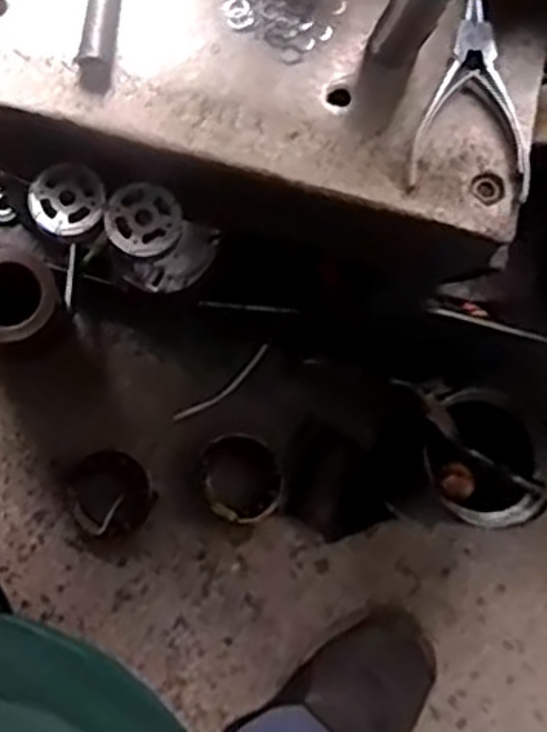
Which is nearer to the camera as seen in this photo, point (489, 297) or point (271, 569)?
point (489, 297)

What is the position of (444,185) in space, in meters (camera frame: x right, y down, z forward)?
(0.102, -0.110, 0.537)

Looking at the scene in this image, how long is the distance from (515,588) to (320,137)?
59.8 centimetres

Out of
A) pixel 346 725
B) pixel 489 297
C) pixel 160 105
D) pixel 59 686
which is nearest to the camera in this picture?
pixel 59 686

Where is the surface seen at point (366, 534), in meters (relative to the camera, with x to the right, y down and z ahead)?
(0.088, 0.162, 0.951)

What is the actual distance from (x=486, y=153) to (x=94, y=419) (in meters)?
0.52

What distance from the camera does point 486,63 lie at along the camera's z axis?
542 mm

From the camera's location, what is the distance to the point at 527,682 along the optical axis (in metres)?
0.96

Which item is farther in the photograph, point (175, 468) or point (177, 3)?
point (175, 468)

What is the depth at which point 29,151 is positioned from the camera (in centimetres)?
62.1

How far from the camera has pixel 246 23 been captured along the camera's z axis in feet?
1.75

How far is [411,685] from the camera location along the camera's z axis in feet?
2.95

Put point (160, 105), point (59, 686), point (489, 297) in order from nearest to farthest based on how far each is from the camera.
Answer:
point (59, 686), point (160, 105), point (489, 297)

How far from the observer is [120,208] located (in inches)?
22.12

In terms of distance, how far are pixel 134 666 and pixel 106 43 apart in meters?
0.62

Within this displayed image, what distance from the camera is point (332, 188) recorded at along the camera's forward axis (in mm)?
525

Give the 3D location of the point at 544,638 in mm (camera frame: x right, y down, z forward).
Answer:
(258, 257, 973)

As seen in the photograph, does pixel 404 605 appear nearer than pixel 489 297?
No

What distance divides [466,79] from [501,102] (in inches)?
1.02

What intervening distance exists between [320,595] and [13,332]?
0.41 m

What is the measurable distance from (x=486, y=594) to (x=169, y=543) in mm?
317

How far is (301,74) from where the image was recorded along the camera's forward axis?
53.2 centimetres

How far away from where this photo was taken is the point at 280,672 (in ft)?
3.01
